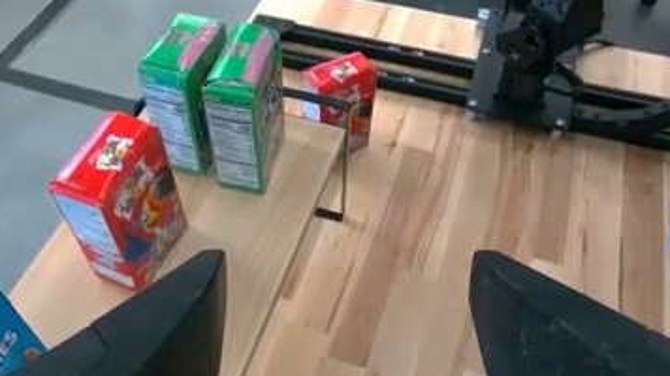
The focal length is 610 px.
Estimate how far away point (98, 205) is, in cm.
38.0
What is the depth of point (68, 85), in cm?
207.3
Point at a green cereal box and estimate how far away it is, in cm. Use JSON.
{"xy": [245, 115], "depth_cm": 45.3}
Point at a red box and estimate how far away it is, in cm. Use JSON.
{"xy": [115, 194], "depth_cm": 39.3}
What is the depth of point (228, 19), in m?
2.29
